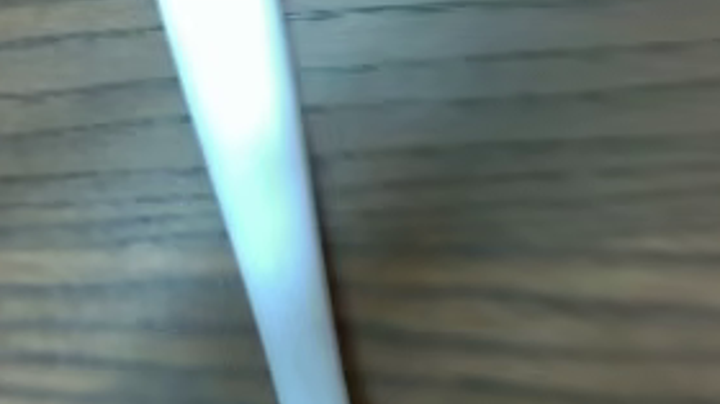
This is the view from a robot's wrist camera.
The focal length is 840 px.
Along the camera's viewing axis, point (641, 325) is 6.5 inches out.
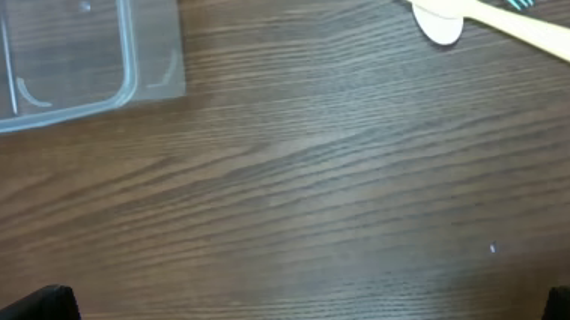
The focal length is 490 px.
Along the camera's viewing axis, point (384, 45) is 13.5 inches out.
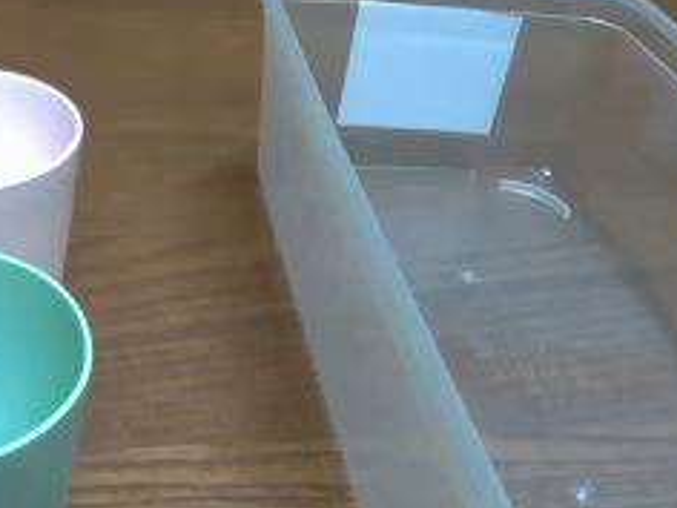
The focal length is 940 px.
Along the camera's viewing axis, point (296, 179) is 14.2 inches out.
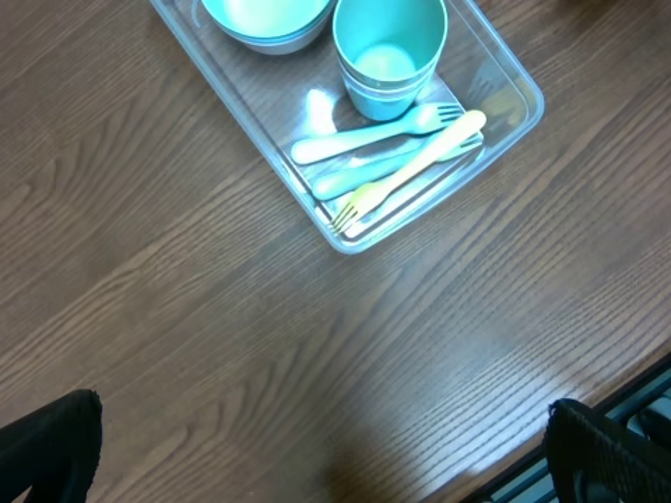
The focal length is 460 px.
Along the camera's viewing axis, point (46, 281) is 17.1 inches out.
